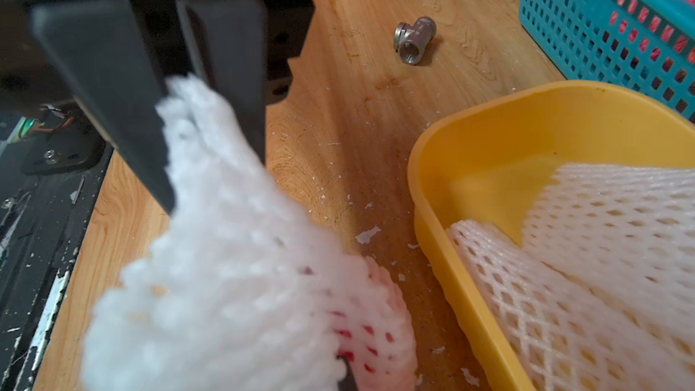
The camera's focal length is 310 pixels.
In a list sorted by decreasing x-coordinate, would an object exactly at the image centre come before or after the yellow tray at 489,156?
=> after
After exchanging the two side halves of this picture, would the right half contain the part of the blue basket at 616,31?
=> no
